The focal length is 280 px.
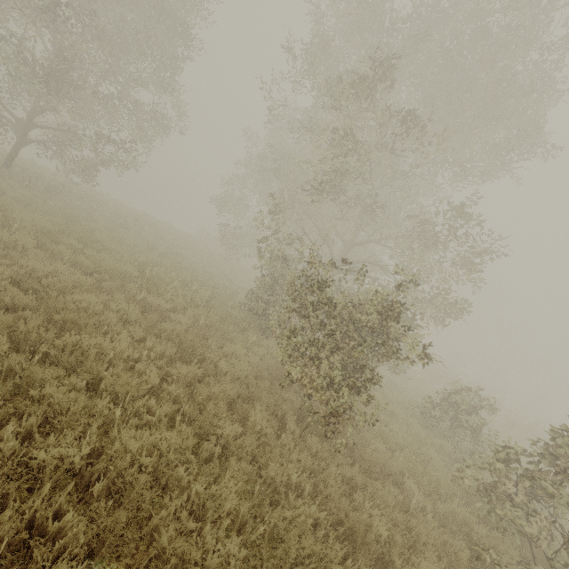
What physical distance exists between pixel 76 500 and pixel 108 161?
59.2 feet

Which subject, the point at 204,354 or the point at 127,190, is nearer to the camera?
the point at 204,354

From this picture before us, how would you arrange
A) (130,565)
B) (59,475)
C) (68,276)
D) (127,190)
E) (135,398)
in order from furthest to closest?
1. (127,190)
2. (68,276)
3. (135,398)
4. (59,475)
5. (130,565)

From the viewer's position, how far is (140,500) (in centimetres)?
320

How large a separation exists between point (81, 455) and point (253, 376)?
481cm

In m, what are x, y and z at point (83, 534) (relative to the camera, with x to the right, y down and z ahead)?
(-1.79, 2.22, 2.53)

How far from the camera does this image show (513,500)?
240 inches

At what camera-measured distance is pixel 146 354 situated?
5969 mm

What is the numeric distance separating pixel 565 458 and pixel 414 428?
461 centimetres

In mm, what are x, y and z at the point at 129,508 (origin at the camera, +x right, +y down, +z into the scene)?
(-1756, 2531, 3221)

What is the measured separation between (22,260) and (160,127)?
1462cm

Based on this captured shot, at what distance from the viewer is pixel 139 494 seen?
3217mm

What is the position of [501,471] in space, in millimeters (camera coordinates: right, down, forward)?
(4590, 3952, 6008)

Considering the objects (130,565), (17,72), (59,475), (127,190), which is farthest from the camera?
(127,190)

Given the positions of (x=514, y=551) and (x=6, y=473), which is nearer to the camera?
(x=6, y=473)

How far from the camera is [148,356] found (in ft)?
18.9

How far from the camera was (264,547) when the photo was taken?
138 inches

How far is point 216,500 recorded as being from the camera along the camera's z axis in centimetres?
370

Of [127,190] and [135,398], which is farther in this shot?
[127,190]

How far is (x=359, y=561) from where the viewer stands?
3590 mm

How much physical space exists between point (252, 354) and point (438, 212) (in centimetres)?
847

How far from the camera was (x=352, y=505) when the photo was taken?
4.70 meters
